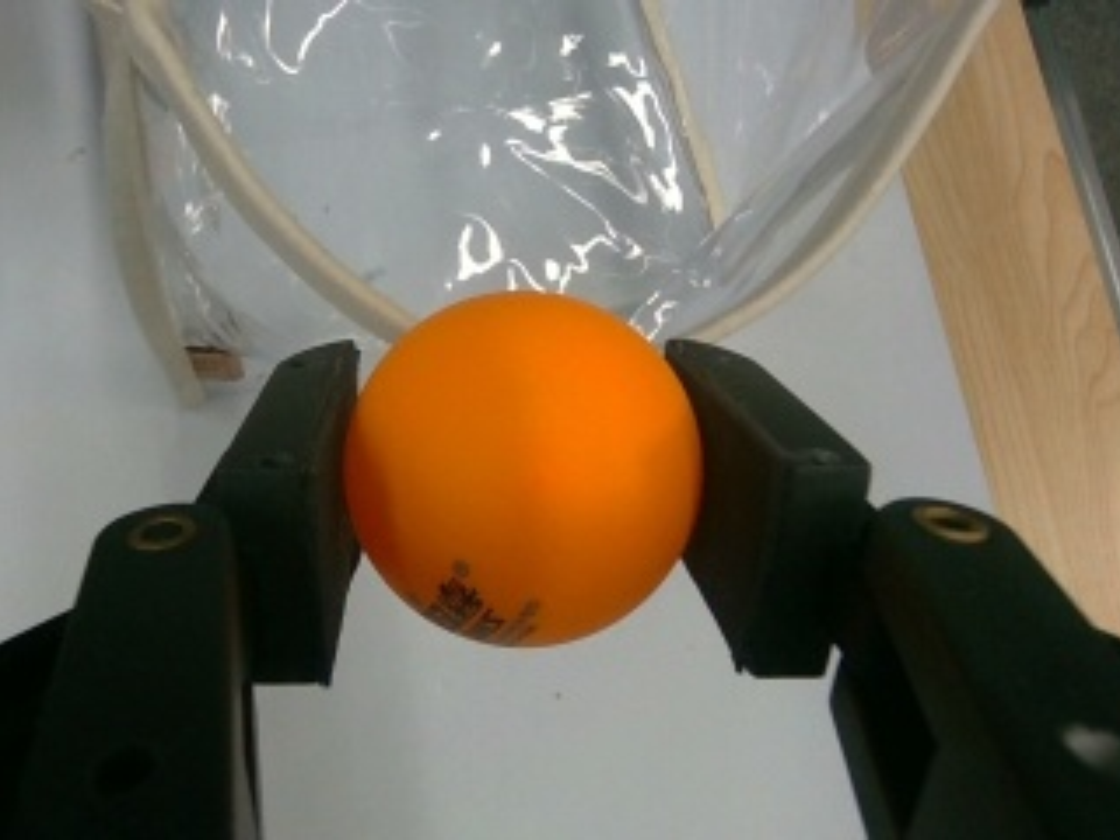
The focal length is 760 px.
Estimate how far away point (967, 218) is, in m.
0.369
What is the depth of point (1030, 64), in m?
0.383
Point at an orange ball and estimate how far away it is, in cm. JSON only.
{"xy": [523, 446], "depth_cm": 8.1}
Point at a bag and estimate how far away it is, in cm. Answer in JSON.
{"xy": [390, 159], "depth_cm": 33.7}
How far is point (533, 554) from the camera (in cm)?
8.1
